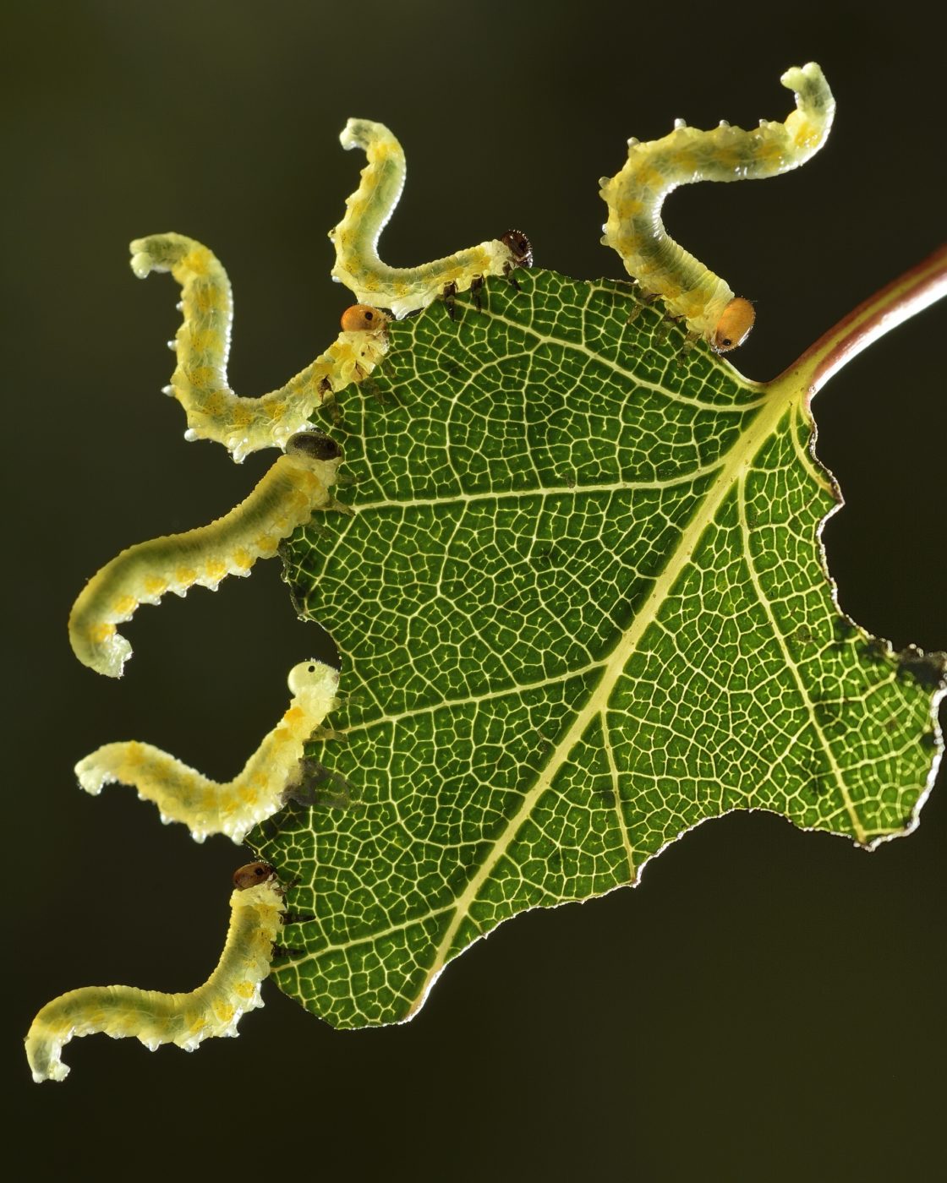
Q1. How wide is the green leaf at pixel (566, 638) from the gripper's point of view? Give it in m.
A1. 0.028 m.

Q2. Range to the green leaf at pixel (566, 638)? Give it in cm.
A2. 7.4 cm.

